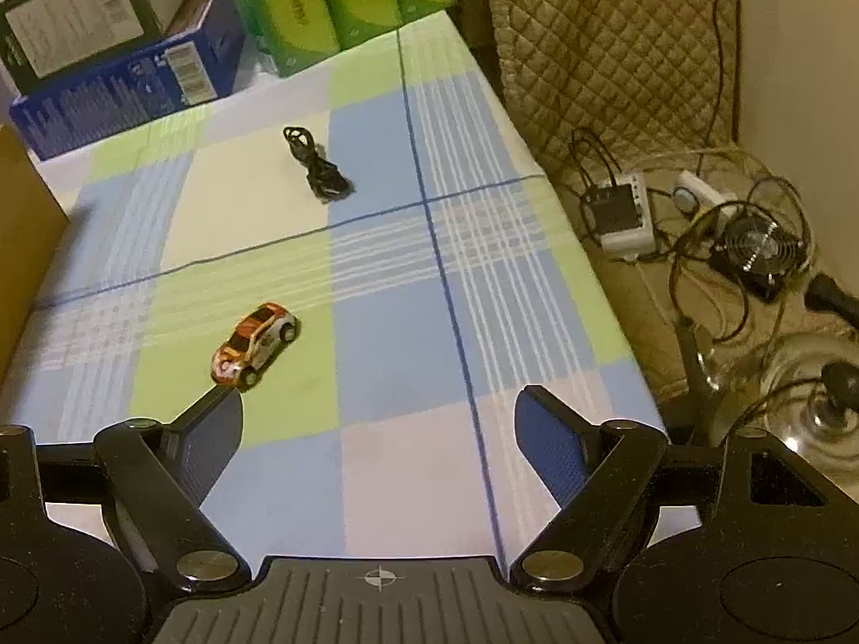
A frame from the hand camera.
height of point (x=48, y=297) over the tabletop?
~0.0 inches
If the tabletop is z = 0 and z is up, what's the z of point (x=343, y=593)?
~8.8 inches
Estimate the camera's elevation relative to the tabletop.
~11.2 inches
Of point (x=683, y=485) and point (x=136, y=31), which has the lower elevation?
Point (x=136, y=31)
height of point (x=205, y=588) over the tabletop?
~8.9 inches
